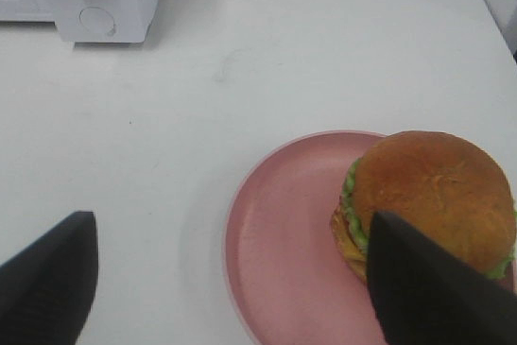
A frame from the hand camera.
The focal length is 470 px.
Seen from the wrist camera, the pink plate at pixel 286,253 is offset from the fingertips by 45 millimetres right.
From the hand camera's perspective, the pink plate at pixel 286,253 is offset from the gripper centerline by 155 millimetres down.
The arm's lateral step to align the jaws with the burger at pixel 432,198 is 121 millimetres right.
